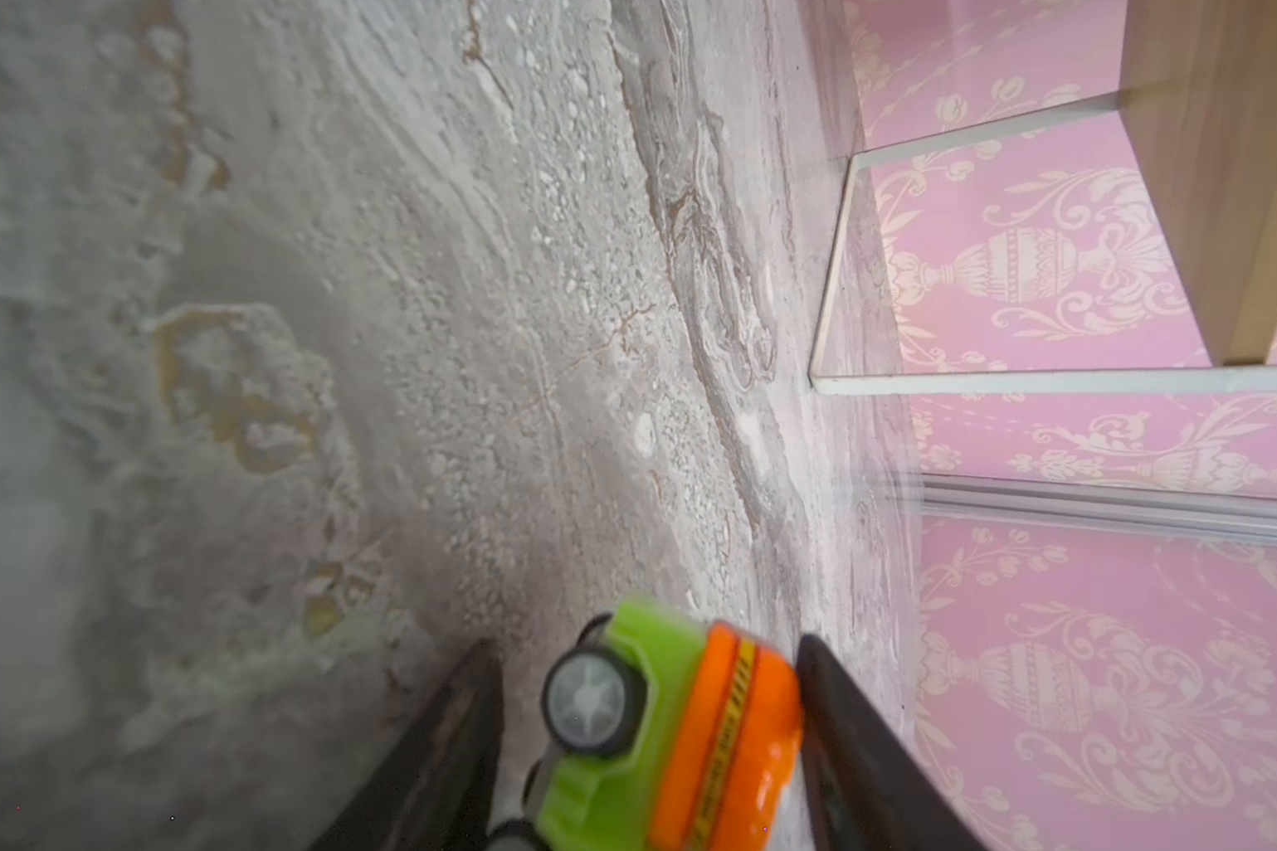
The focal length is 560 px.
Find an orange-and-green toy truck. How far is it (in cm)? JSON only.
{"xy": [669, 703], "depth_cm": 7.8}
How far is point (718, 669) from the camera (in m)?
0.08
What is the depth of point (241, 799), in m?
0.07
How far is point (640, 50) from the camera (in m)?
0.15
